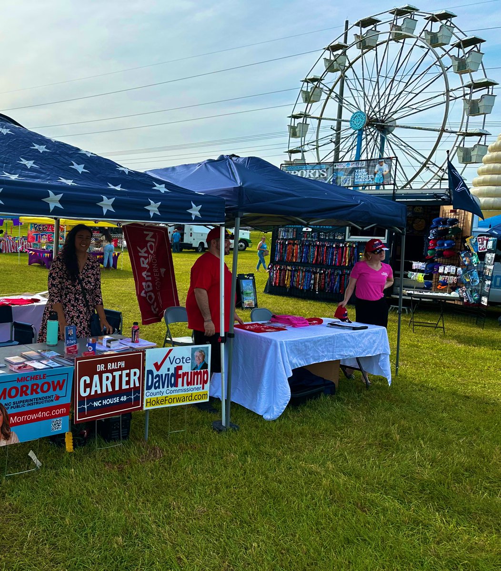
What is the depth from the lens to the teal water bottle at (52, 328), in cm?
369.5
